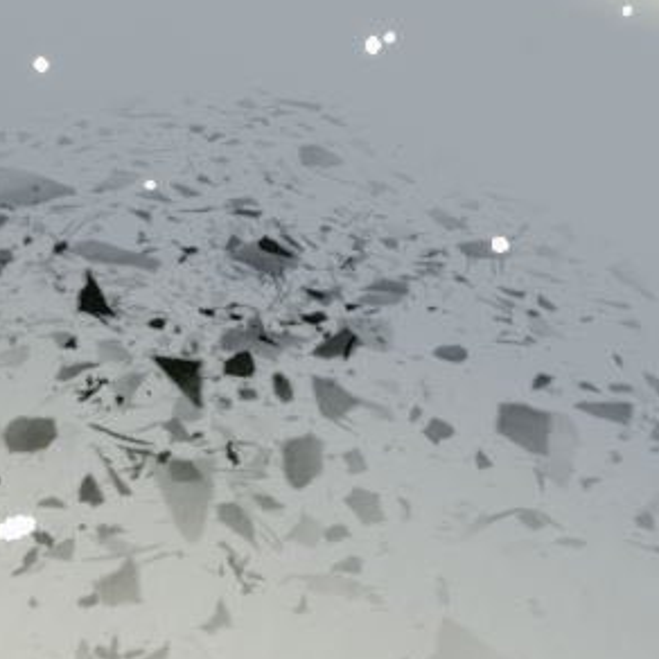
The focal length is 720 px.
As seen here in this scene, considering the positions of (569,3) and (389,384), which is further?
(569,3)

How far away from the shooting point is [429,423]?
4.17m

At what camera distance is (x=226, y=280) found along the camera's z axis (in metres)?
4.95

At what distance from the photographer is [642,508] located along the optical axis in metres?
3.94

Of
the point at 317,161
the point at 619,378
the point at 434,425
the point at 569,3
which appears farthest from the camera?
the point at 569,3

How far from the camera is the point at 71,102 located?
6768mm

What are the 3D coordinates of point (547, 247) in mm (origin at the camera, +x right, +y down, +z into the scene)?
(1710, -631, 5957)

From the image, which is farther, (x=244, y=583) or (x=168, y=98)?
(x=168, y=98)

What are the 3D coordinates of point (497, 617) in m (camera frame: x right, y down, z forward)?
(0.75, 1.32, 3.26)

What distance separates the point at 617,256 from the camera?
6.02 m

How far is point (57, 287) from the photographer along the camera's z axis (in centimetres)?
459

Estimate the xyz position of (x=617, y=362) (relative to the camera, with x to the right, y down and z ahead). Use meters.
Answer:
(1.88, 0.24, 4.91)

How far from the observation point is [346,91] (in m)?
7.97

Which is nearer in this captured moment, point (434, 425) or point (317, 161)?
point (434, 425)

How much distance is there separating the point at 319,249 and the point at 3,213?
232cm

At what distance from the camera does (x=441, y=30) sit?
10137 mm

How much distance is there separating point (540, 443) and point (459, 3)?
897cm

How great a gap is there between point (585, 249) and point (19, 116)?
500 centimetres

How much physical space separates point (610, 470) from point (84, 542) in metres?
2.85

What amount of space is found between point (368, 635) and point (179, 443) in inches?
54.4

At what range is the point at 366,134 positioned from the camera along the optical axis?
7.15 metres

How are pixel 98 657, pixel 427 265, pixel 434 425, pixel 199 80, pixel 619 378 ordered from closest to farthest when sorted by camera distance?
pixel 98 657
pixel 434 425
pixel 619 378
pixel 427 265
pixel 199 80

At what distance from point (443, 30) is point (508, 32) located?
99cm
